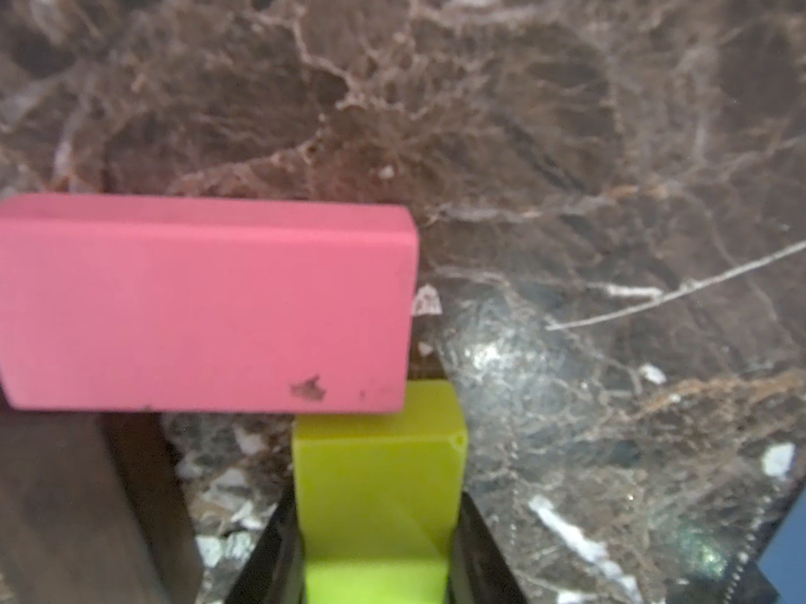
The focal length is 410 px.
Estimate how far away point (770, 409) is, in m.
0.080
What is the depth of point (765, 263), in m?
0.067
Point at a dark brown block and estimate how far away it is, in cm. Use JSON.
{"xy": [64, 482], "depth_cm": 6.3}
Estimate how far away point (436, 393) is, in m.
0.071
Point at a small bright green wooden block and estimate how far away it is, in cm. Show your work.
Position in the image: (379, 467)
Edge pixels: (298, 518), (457, 513)
Size in the image = sqrt((457 - 298)^2 + (518 - 513)^2) = 159 px
Physical size: about 2.8 cm
Distance = focal length * physical size / size in the image = 410 * 2.8 / 159 = 7.2 cm
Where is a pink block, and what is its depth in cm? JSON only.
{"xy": [146, 303], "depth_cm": 5.2}
